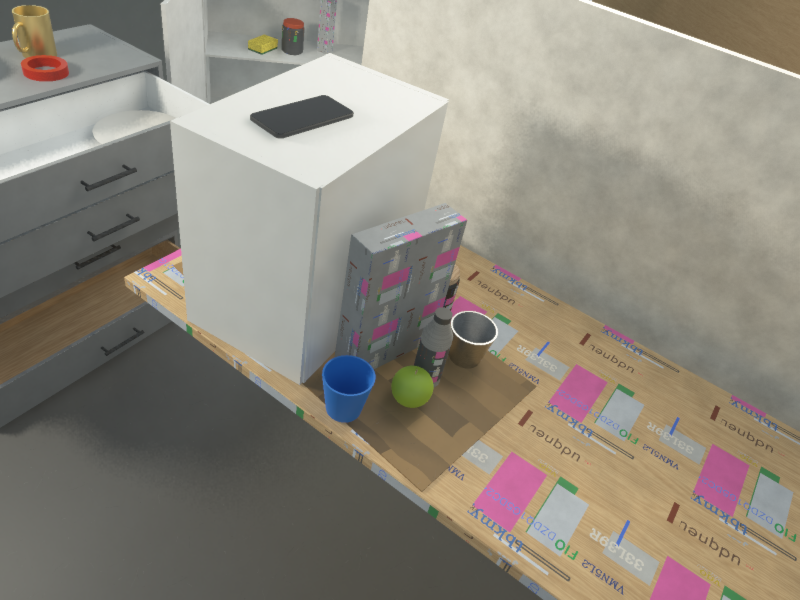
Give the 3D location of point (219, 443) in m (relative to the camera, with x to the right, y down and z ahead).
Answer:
(-0.504, 0.401, 1.744)

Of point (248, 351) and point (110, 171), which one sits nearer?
point (248, 351)

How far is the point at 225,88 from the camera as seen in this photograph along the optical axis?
8.715ft

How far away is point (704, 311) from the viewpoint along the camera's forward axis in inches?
51.47

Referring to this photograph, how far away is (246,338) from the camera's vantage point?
3.599 feet

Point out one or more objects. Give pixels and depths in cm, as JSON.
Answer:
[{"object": "phone", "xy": [301, 116], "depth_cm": 95.9}, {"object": "cup", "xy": [473, 332], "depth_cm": 121.0}]

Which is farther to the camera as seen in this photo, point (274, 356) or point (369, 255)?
point (274, 356)

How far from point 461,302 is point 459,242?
285 mm

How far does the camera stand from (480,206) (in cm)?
151.8

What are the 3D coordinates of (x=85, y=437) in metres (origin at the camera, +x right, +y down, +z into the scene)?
(-0.851, 0.372, 1.691)

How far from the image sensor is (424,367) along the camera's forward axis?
1.10 meters

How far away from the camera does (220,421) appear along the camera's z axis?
1798 millimetres

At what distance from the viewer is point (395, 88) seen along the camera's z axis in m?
1.11

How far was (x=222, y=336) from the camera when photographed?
1132 millimetres

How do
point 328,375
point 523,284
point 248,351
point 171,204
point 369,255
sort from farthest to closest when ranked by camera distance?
point 171,204
point 523,284
point 248,351
point 328,375
point 369,255

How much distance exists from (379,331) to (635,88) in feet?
2.19

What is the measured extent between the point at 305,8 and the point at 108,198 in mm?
1381

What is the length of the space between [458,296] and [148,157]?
2.762 feet
